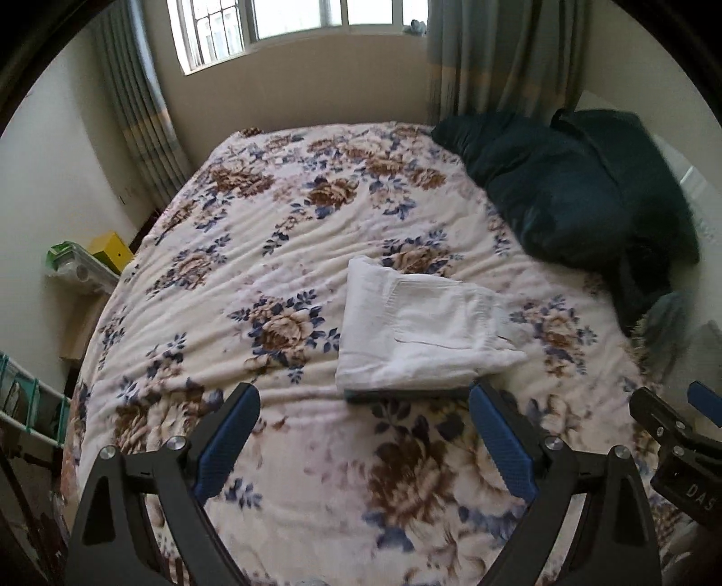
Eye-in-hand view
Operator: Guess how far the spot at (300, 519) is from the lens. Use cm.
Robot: 30.6 cm
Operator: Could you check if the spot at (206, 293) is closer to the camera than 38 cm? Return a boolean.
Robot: false
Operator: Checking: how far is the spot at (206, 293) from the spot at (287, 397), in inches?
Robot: 12.3 in
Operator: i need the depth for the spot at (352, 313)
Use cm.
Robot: 39.9 cm
